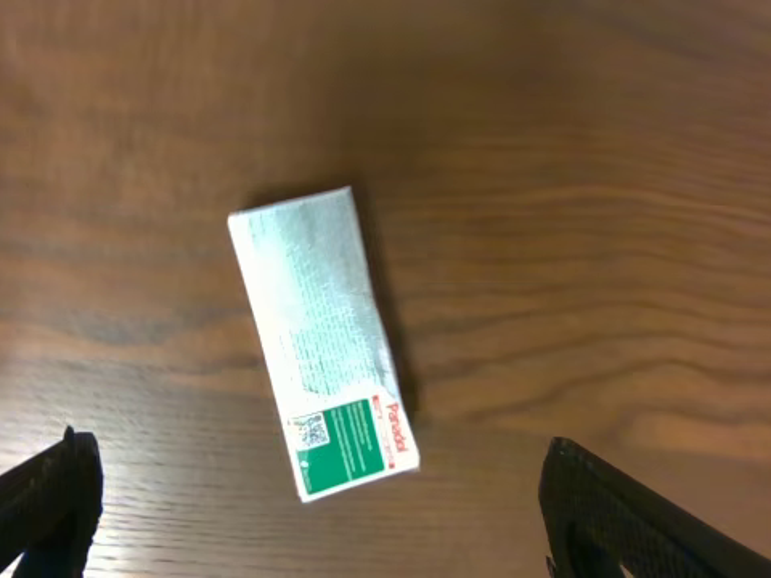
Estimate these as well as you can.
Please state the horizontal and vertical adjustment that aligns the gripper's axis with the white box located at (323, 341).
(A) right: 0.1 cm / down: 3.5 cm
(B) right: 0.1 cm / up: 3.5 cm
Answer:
A
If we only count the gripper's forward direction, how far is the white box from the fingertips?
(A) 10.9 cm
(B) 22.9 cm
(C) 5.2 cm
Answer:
A
